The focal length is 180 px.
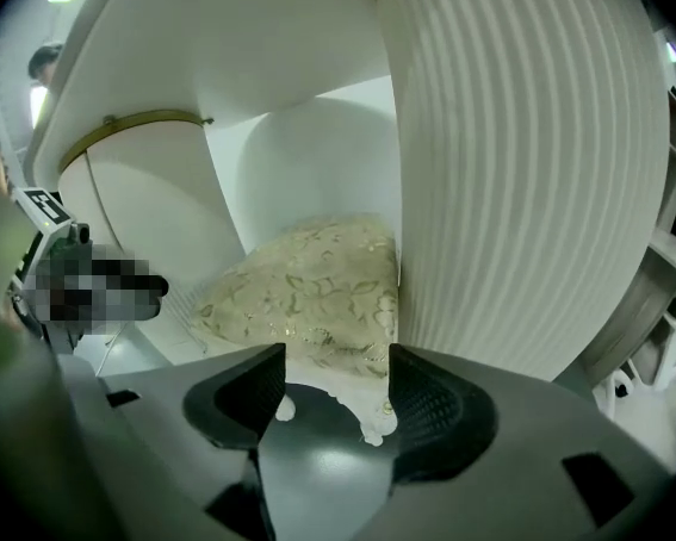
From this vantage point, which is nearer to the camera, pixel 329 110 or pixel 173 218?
pixel 173 218

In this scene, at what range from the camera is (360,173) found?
469 mm

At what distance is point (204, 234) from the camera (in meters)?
0.34

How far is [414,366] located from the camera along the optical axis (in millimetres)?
71

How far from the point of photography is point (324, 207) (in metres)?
0.55

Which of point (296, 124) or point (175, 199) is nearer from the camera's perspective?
point (175, 199)

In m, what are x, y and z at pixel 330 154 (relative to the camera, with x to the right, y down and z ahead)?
(-0.020, -0.337, 0.462)

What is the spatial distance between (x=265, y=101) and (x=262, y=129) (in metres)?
0.13

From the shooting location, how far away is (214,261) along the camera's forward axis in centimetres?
36.1

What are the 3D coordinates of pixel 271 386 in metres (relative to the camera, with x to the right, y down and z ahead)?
(-0.034, 0.060, 0.080)

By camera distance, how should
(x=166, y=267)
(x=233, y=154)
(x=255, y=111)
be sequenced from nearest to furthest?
(x=166, y=267) → (x=255, y=111) → (x=233, y=154)

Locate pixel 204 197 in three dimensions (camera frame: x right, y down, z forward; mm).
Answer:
(-304, -165, 333)

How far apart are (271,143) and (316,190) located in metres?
0.22

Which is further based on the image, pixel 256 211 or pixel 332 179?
pixel 256 211

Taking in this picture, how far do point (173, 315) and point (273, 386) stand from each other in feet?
1.12

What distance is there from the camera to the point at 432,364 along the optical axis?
68 mm

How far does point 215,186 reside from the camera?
0.37 meters

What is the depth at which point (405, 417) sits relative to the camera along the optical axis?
7.3 centimetres

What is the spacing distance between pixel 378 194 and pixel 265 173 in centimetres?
39.0

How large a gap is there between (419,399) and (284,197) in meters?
0.63

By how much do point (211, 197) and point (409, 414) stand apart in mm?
502

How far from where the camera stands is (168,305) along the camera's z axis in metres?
0.26

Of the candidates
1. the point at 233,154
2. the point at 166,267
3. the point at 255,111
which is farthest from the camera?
the point at 233,154
